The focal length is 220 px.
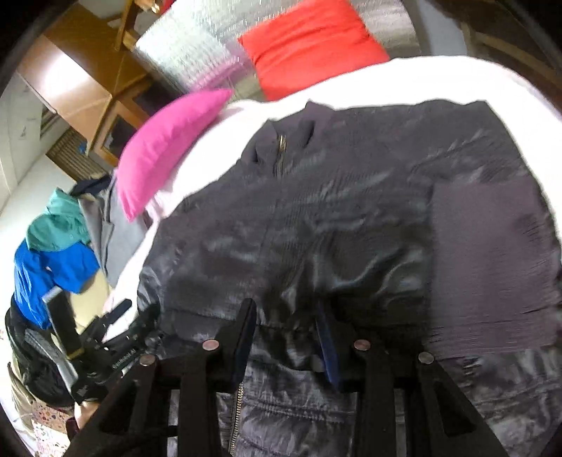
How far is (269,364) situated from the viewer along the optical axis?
0.442ft

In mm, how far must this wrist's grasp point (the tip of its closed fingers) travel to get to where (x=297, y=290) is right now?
12

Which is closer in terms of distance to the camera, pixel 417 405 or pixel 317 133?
pixel 417 405

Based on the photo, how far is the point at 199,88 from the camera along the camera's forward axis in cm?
69.2

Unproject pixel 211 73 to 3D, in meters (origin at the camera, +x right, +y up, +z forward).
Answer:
(-0.300, 0.711, 0.634)

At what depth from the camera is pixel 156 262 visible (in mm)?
247

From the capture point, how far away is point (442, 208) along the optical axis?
0.101 metres

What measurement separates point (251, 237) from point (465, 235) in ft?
0.485

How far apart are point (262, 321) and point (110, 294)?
75.8cm

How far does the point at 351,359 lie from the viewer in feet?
0.236

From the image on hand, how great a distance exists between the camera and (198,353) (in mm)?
73

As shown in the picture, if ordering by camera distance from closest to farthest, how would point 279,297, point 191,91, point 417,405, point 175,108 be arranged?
point 417,405
point 279,297
point 175,108
point 191,91

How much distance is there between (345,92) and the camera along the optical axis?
12.55 inches

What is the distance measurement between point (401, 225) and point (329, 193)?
61 mm

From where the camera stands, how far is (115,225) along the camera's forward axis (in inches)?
22.63

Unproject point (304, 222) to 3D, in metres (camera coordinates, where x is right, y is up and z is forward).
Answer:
(0.014, 0.017, 0.152)

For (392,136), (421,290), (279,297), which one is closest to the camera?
(421,290)

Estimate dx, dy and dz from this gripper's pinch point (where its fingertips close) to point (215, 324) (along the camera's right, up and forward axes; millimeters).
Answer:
(-53, -21, 20)

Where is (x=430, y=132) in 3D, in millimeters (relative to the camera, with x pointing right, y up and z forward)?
(120, 95, 129)

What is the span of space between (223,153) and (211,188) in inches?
6.22

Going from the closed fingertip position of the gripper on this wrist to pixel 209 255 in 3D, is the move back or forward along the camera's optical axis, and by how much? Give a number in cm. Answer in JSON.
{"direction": "forward", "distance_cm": 4.6}

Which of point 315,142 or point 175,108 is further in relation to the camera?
point 175,108

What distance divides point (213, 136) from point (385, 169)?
1.467ft

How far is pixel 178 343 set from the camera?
0.562ft

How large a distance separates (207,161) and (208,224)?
1.083 feet

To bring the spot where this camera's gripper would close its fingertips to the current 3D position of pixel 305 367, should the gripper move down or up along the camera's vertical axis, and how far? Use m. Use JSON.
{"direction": "down", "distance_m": 0.036}

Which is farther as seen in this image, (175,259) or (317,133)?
(317,133)
